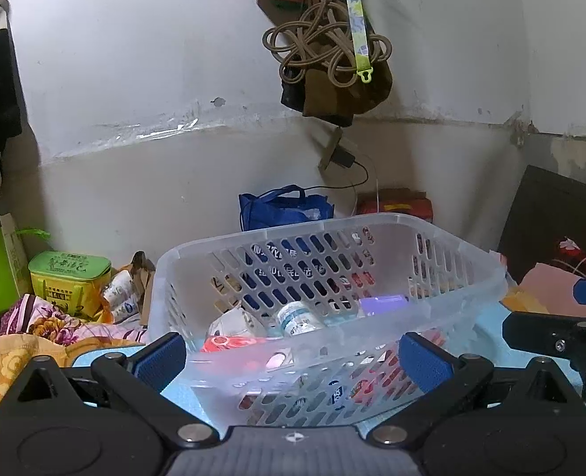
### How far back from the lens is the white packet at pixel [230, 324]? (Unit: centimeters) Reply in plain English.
Approximately 28.1 centimeters.

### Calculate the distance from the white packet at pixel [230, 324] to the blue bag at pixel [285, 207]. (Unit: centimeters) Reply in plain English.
Somewhere around 71.2 centimeters.

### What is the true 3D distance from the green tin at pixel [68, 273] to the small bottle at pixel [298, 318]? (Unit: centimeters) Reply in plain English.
85.5 centimeters

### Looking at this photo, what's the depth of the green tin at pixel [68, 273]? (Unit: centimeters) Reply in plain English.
About 82.6 centimeters.

